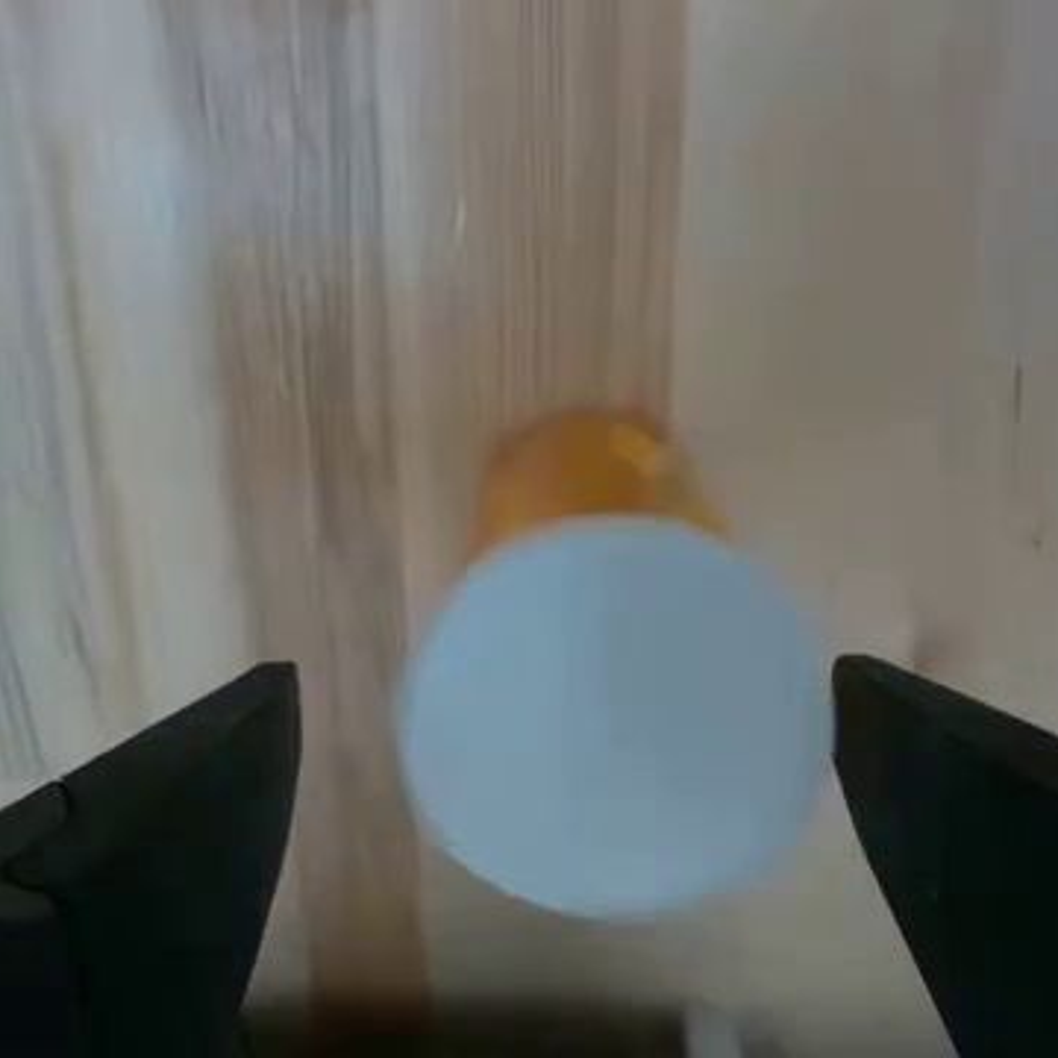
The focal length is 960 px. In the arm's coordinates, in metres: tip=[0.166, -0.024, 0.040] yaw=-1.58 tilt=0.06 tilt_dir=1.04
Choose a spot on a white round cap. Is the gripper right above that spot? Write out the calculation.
White round cap: pixel (615, 730)
Where the gripper would land: (564, 704)
Offset right in the image ≈ 0.004 m
Offset up in the image ≈ 0.005 m (measured in the arm's xy plane; from this camera angle, the point appears below the landing spot)
Image right, in the arm's axes = (cos(yaw), sin(yaw)) = (cos(-1.58), sin(-1.58)) = (-0.009, -1.000)
Image up, in the arm's axes = (-sin(yaw), cos(yaw)) = (1.000, -0.009)
Move = offset right · image right + offset up · image up = 0.004 · (-0.009, -1.000) + 0.005 · (1.000, -0.009) = (0.005, -0.004) m
Target = tip + move = (0.166, -0.024) + (0.005, -0.004) = (0.171, -0.028) m
Distance to move = √(0.005² + (-0.004)²) = 0.006 m
Lined up (within 0.02 m)? 0.006 < 0.02, so yes
